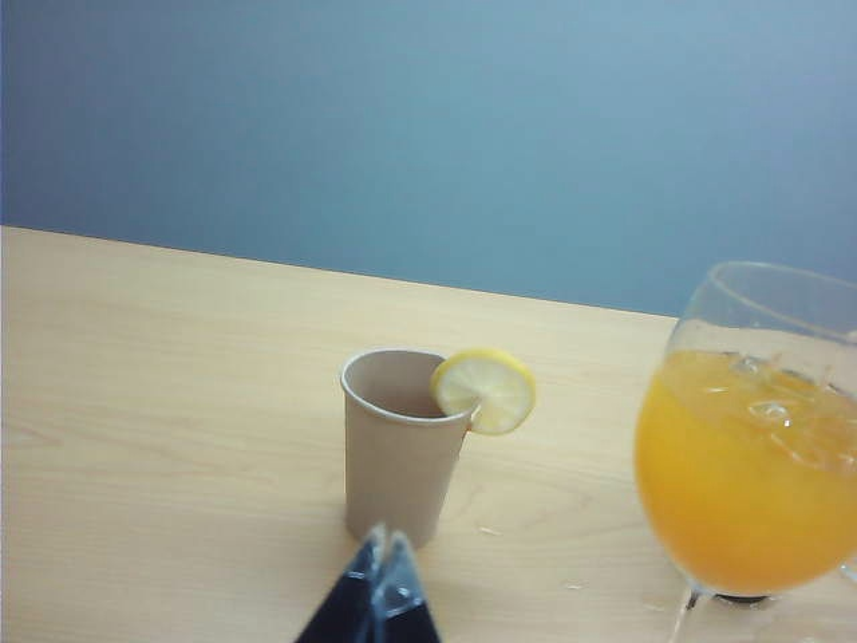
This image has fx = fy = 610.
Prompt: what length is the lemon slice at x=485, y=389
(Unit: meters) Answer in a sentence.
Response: The overall length of the lemon slice at x=485, y=389 works out to 0.053 meters.

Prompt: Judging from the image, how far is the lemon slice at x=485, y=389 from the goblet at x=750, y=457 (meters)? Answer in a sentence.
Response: The Euclidean distance from the lemon slice at x=485, y=389 to the goblet at x=750, y=457 measures 0.154 meters.

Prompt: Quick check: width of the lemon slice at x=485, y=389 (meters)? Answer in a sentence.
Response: The true width of the lemon slice at x=485, y=389 is 0.035 meters.

